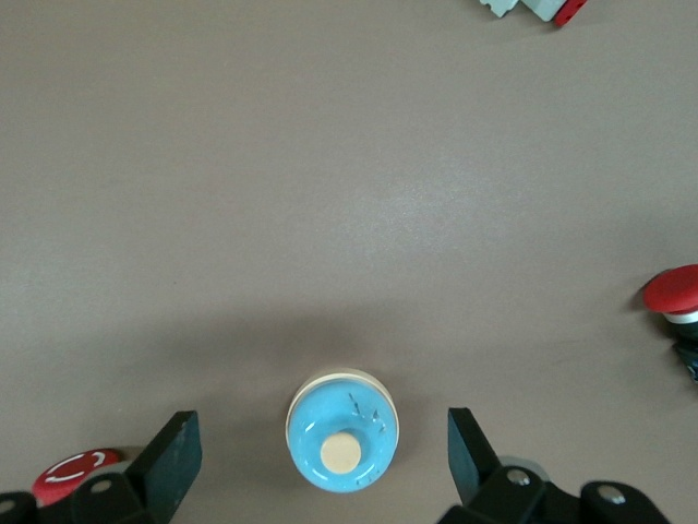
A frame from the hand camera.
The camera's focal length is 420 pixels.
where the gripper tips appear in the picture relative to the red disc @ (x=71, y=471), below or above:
above
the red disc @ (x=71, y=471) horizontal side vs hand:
left
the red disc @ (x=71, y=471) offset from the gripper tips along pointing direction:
53 mm
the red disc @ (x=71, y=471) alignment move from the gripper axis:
137 mm left, then 56 mm down
